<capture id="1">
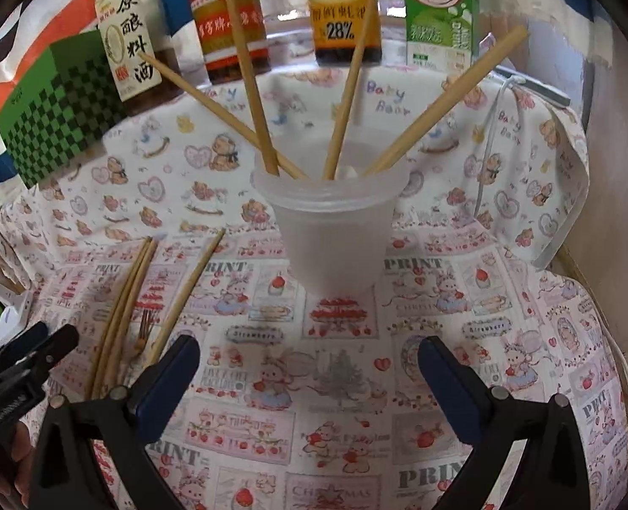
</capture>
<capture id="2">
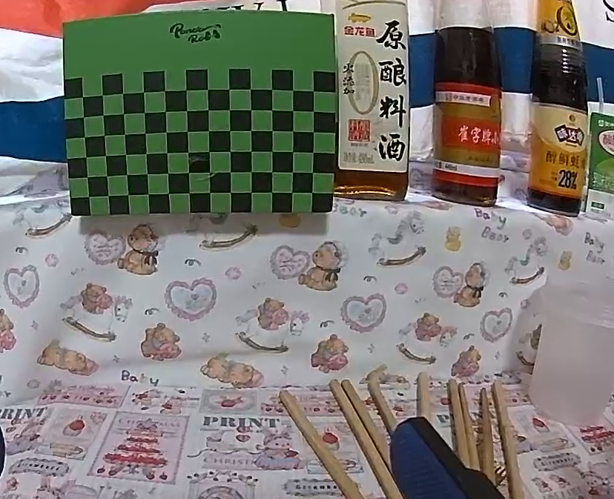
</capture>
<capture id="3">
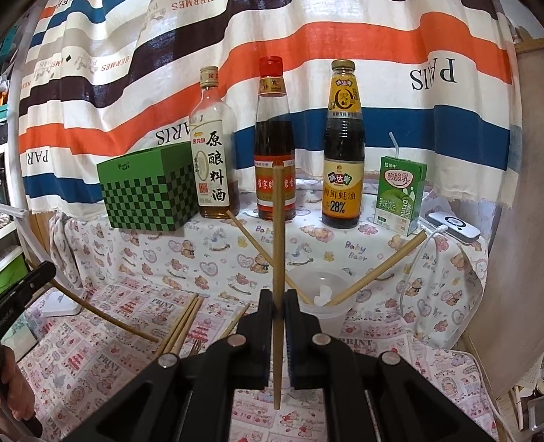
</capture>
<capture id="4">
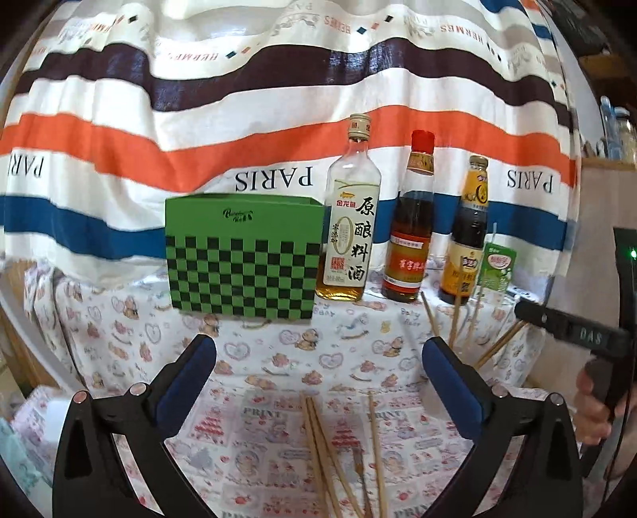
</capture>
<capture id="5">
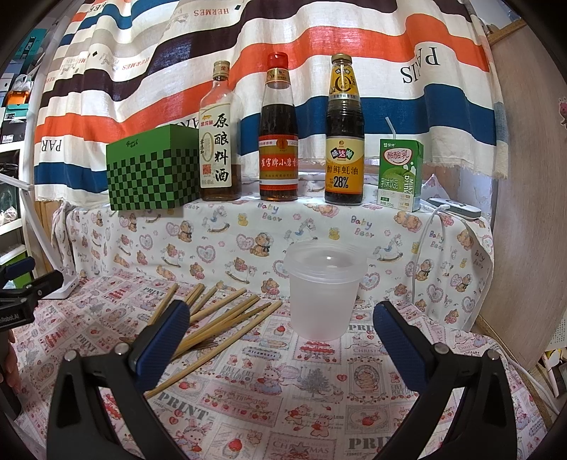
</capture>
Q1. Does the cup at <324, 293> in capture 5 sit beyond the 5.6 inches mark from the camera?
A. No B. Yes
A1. B

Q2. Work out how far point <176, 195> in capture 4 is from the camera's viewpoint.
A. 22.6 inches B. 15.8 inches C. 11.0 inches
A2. C

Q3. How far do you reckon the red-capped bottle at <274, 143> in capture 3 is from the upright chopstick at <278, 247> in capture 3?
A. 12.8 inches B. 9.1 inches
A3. B

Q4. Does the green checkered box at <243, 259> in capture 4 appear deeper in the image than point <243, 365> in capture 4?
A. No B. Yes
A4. A

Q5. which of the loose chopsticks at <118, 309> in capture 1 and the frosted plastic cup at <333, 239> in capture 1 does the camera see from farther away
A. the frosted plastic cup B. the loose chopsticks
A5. B

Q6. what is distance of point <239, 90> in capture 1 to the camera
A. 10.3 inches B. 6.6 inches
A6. B

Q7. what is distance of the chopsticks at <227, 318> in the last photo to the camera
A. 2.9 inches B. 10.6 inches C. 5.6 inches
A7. B

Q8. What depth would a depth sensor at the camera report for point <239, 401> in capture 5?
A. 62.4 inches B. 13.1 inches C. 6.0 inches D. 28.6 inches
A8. C

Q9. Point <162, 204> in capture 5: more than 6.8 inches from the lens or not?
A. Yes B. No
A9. A

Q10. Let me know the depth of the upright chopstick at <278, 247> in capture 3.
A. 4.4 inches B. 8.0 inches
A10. A

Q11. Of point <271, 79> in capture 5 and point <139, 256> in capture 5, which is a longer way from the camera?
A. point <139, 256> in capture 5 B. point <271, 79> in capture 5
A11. A

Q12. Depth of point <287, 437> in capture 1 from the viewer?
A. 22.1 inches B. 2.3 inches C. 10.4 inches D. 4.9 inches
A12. D

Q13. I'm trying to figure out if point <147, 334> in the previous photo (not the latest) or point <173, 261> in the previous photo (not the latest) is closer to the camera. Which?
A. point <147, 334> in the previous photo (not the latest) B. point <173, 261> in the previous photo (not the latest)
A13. B

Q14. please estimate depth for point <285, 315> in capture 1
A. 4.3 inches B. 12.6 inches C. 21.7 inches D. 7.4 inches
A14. D

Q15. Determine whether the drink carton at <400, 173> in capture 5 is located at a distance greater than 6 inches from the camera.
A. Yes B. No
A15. A

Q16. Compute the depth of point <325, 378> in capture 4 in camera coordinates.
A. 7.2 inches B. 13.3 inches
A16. B

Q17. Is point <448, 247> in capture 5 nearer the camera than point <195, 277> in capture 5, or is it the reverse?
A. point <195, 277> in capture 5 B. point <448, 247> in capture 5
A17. B

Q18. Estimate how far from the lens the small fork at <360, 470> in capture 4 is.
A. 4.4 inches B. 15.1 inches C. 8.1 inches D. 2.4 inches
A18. C

